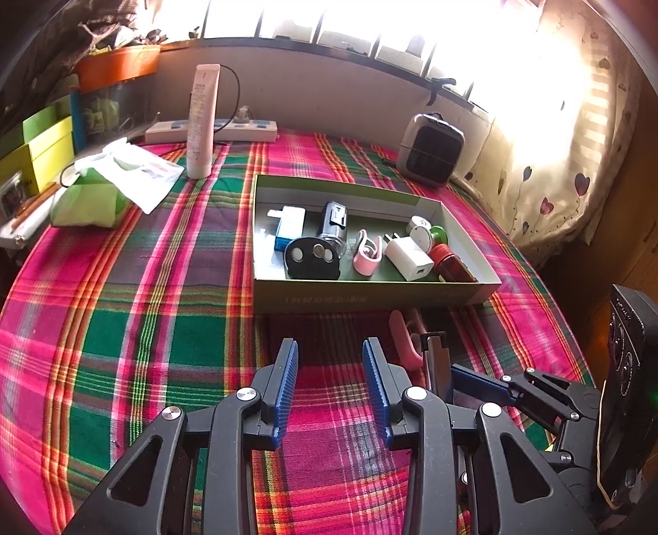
**In three-dimensional space, how far apart are the surface at (257,323) and the surface at (291,92), in mm?**
556 mm

**Report the depth value at the surface at (257,323). [mm]**
167 mm

**How far is it from the surface at (156,396) over to the surface at (482,152), in mm?**
794 mm

**Q: distance between the surface at (293,209) and the surface at (444,310), in mm?**
175 mm

